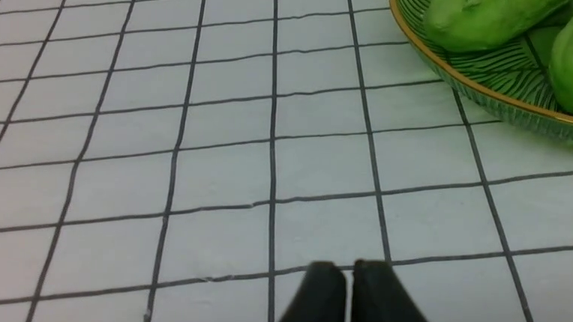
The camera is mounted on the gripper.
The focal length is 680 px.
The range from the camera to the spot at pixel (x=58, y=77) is 15.7in.
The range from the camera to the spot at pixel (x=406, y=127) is 13.0in.
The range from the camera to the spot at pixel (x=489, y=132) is 12.6in.
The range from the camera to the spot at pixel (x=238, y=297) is 10.7in.
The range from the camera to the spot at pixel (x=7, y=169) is 13.5in.
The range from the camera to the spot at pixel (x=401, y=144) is 12.7in.
